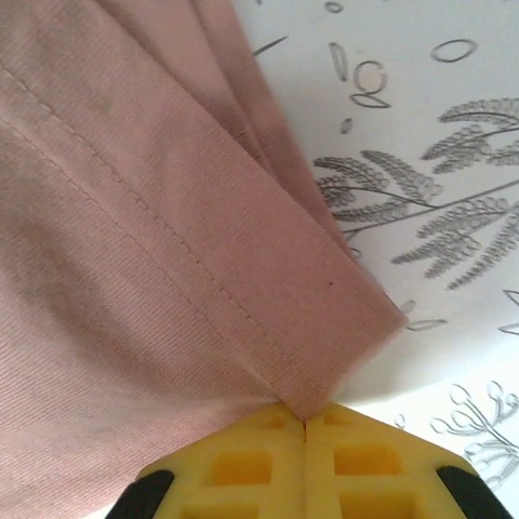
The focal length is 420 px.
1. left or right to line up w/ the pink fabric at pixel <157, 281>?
left
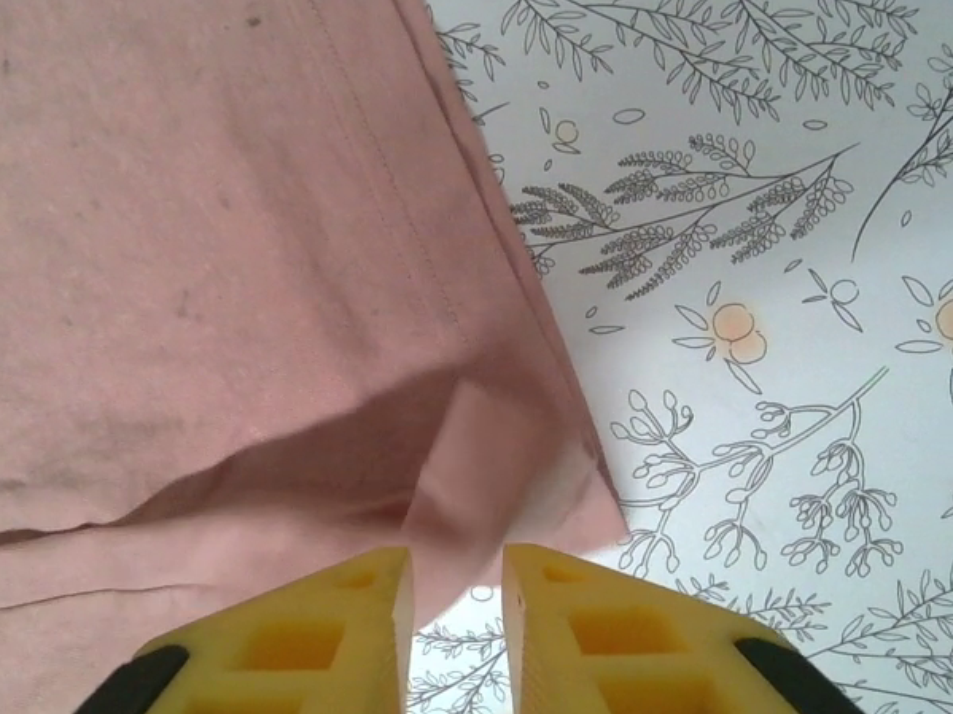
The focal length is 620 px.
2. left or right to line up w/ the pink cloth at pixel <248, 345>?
left
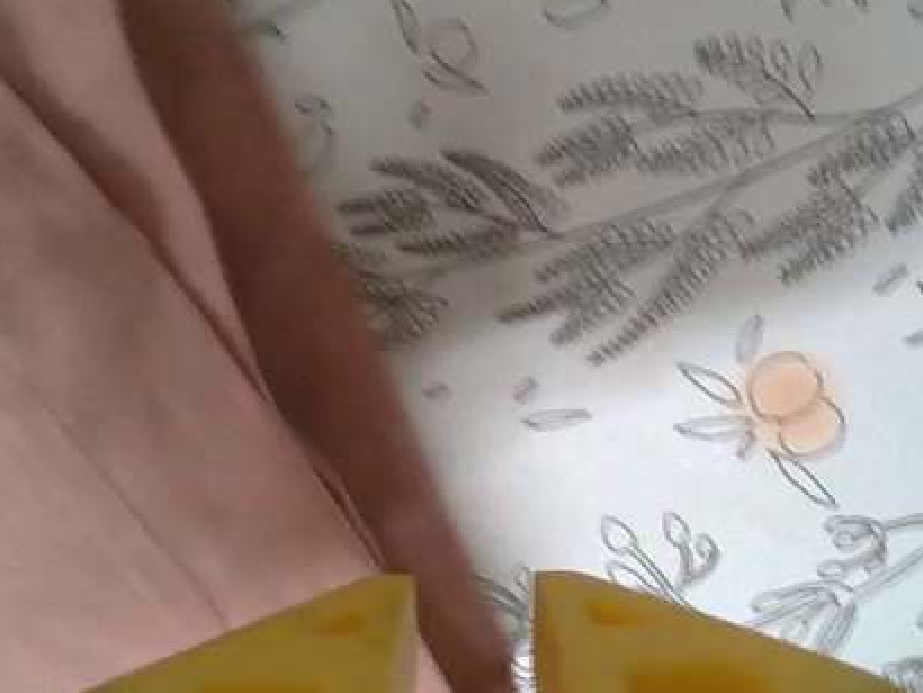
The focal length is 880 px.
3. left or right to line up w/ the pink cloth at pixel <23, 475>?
left
